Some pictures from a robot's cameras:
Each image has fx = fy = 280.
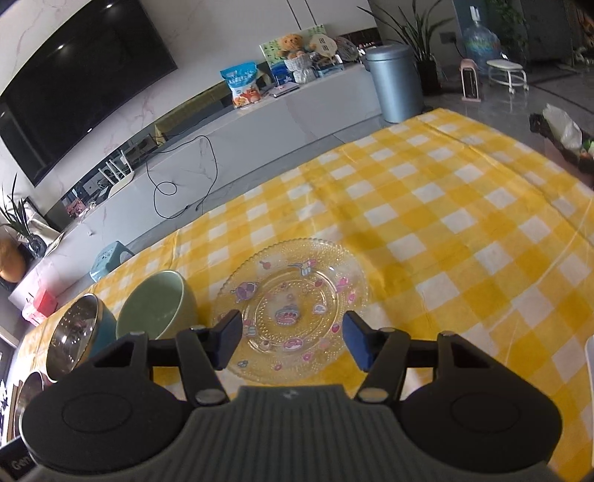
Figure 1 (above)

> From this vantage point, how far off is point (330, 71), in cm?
124.3
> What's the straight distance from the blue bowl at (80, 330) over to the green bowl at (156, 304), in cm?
13.1
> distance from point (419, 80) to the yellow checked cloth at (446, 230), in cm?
126.3
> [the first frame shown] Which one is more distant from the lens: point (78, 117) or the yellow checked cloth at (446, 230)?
point (78, 117)
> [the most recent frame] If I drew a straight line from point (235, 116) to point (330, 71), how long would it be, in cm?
56.1
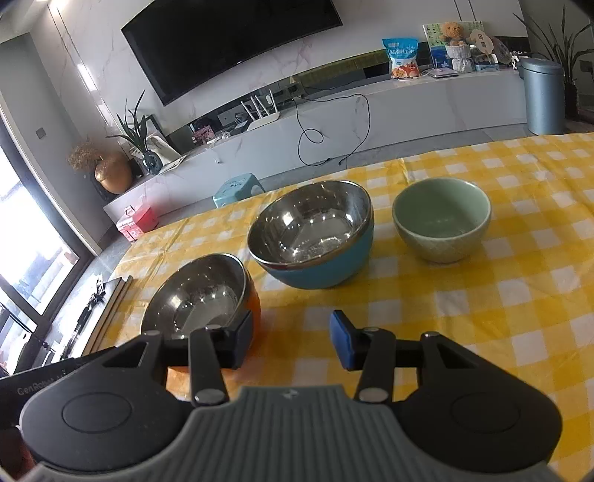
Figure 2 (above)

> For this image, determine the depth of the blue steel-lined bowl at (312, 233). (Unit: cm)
29.1
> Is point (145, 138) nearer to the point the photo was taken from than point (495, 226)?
No.
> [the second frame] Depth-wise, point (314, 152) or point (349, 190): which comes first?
point (349, 190)
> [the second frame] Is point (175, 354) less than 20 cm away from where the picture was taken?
Yes.
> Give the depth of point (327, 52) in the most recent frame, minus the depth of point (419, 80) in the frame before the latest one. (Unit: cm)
16.7
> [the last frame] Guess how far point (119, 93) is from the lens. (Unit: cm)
147.9
